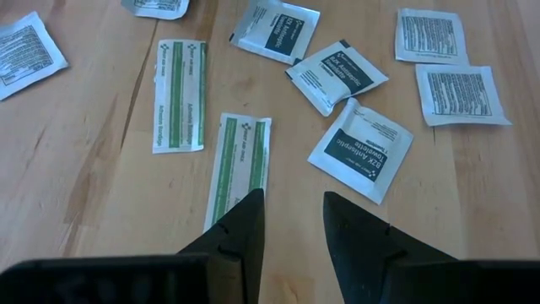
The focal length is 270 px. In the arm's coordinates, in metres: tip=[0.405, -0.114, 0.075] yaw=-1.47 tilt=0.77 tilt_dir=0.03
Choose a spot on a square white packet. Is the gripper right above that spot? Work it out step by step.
Square white packet: pixel (360, 149)
Where the gripper would land: (283, 226)
Offset right in the image ≈ 0.051 m
Offset up in the image ≈ 0.048 m
Image right, in the arm's axes = (cos(yaw), sin(yaw)) = (cos(-1.47), sin(-1.47)) = (0.101, -0.995)
Image up, in the arm's axes = (-sin(yaw), cos(yaw)) = (0.995, 0.101)
Move = offset right × image right + offset up × image up = 0.051 × (0.101, -0.995) + 0.048 × (0.995, 0.101) = (0.053, -0.046) m
Goal = tip + move = (0.405, -0.114) + (0.053, -0.046) = (0.458, -0.160) m
Distance to move = √(0.053² + (-0.046)²) = 0.070 m
Lined up (within 0.02 m)? 0.070 ≥ 0.02, so no
